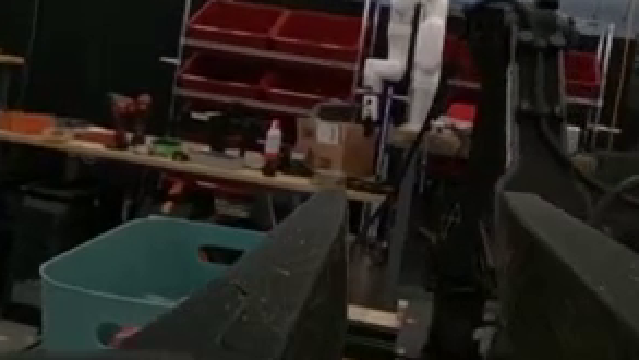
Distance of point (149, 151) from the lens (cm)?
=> Roughly 305.9cm
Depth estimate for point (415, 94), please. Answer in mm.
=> Roughly 2717mm
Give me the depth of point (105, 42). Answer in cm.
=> Roughly 431.8cm
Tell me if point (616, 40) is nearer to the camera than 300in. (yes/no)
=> Yes
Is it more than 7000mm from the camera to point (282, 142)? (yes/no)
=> No
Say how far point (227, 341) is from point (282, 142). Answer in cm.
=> Roughly 316.6cm
